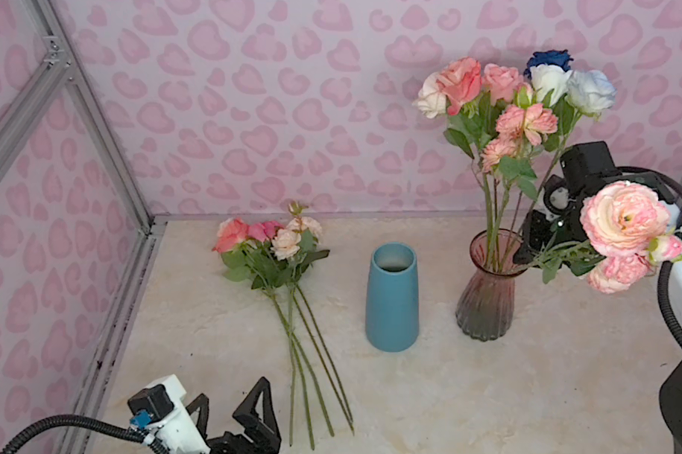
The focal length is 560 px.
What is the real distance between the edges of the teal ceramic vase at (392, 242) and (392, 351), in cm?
23.1
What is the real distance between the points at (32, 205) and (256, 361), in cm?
44.6
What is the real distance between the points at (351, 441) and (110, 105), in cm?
76.4
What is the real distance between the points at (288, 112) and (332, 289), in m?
0.356
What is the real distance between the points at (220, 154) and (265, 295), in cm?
31.4
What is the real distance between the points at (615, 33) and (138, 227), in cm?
104.5
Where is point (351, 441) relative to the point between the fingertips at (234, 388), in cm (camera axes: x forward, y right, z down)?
22.2, 13.2, 13.6
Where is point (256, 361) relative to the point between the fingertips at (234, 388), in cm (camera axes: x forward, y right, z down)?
31.9, -4.5, 2.2
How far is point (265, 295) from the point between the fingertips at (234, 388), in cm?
40.8
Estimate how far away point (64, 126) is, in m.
0.990
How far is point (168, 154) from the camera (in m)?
1.148
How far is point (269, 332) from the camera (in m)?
1.054
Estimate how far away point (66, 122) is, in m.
0.994
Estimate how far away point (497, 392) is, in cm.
96.5
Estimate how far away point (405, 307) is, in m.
0.939
